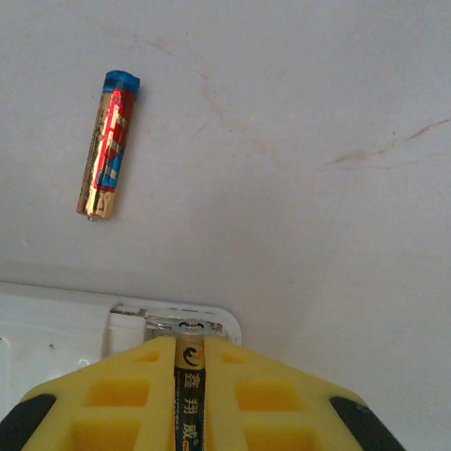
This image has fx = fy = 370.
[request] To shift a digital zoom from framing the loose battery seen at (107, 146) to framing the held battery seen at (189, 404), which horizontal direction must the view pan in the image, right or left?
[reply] right
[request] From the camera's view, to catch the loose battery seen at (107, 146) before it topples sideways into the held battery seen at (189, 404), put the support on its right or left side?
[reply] right
